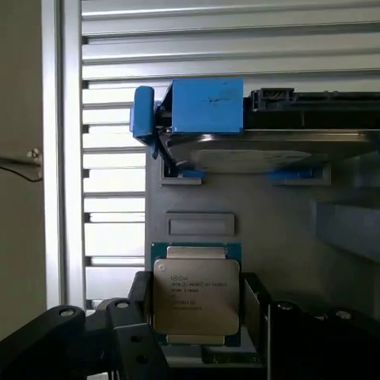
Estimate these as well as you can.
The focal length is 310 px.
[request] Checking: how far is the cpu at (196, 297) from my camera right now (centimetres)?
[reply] 13.6 cm, roughly.
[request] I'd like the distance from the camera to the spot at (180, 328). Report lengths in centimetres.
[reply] Its depth is about 13.4 cm.
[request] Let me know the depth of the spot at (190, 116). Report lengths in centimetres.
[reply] Depth: 11.2 cm.
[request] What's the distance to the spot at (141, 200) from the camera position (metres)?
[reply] It's roughly 0.276 m from the lens.
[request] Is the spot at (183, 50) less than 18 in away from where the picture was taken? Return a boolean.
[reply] true
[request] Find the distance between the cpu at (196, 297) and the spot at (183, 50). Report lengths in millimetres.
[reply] ~220 mm
